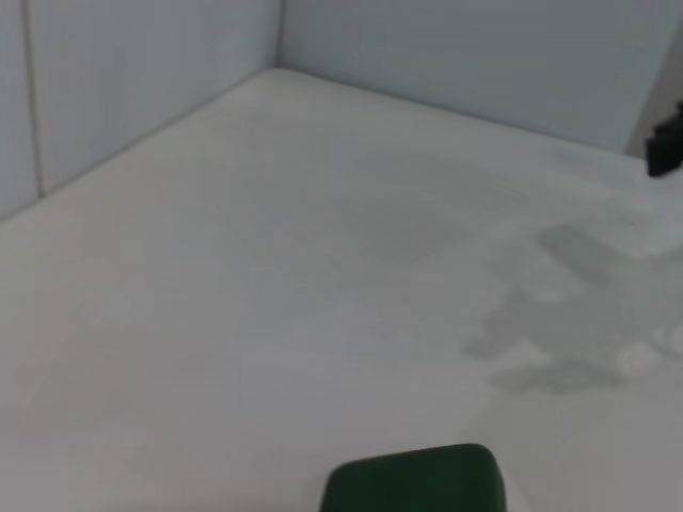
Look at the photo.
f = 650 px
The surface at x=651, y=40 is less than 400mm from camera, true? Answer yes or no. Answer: No.
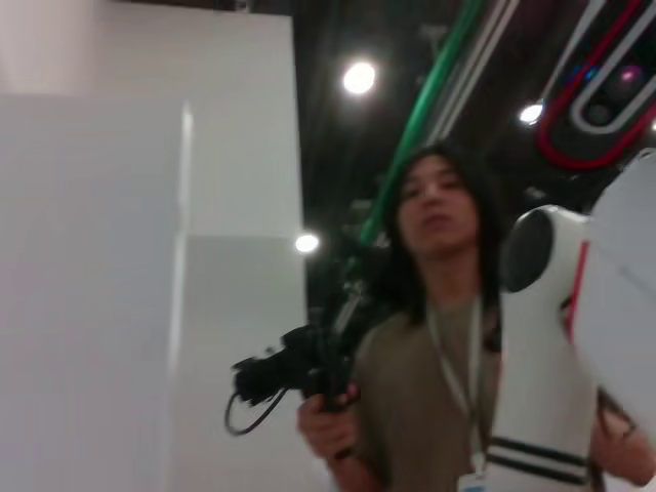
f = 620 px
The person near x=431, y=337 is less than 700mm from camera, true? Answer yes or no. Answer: No.
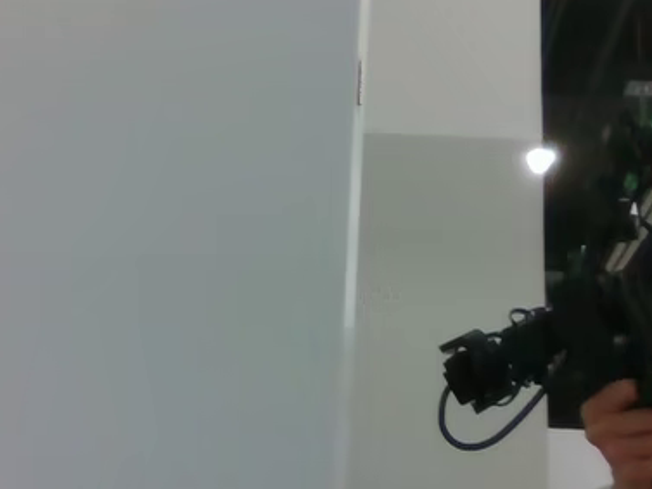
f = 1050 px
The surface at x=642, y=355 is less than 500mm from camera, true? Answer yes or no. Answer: No.
